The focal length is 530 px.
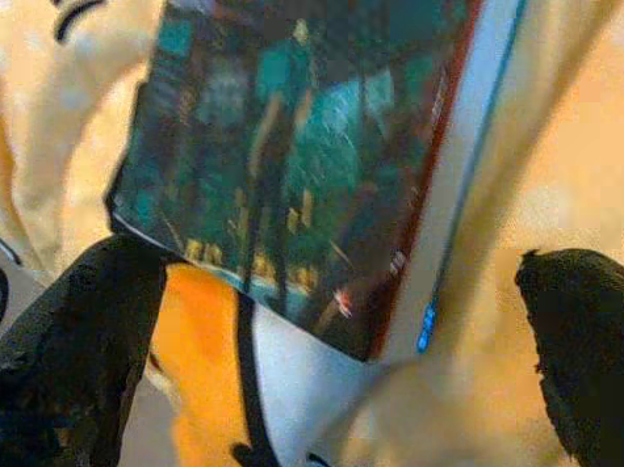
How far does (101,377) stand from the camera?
0.234 ft

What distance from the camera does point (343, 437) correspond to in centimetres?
14.8

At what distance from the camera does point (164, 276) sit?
0.328ft

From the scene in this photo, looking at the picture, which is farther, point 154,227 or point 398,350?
point 154,227

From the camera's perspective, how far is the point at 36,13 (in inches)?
8.55

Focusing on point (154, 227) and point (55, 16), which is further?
point (55, 16)

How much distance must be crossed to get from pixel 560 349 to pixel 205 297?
0.108 m

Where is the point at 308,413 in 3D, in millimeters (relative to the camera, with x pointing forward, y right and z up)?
(143, -1, -48)

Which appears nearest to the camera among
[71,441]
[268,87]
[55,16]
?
[71,441]

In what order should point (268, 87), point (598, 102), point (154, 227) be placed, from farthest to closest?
1. point (154, 227)
2. point (268, 87)
3. point (598, 102)

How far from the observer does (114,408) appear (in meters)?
0.075

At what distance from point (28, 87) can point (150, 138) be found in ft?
0.242

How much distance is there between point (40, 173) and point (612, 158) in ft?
0.705

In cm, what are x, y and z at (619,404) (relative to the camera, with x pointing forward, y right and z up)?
(7.3, 4.1, -2.3)

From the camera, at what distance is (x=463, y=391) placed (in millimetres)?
122

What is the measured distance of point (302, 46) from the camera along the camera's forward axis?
0.432 ft

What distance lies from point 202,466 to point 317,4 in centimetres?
13.4

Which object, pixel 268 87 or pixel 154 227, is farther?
pixel 154 227

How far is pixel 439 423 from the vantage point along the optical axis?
0.417ft

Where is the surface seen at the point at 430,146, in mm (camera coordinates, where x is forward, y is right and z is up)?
(108, 24, 17)

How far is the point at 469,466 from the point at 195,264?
90mm

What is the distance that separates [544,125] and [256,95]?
0.236ft

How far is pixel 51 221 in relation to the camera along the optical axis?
231 millimetres
